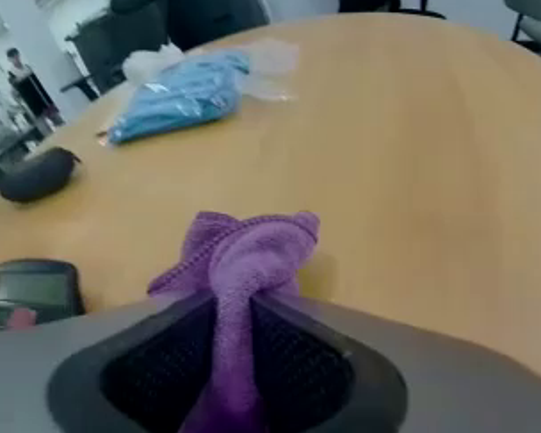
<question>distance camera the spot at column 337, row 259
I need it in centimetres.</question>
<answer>Estimated at 18.1 cm.</answer>
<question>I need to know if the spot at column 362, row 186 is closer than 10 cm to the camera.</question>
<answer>no</answer>
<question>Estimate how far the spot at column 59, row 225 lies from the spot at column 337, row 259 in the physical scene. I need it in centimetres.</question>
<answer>Looks like 30.5 cm.</answer>
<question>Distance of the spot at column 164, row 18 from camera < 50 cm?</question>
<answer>no</answer>
